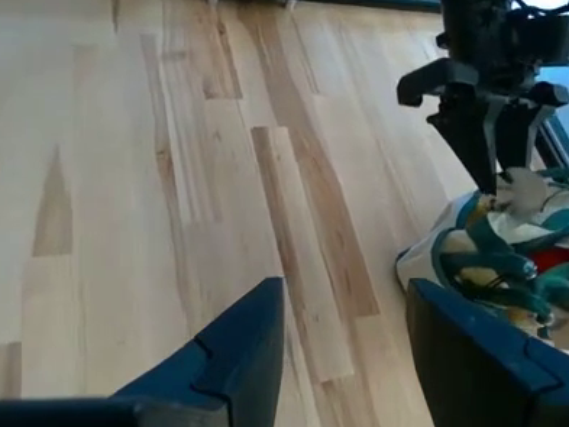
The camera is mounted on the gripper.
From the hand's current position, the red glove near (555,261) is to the right.
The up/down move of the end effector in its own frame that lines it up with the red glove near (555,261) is 123 mm down.
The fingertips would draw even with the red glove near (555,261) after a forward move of 267 mm.
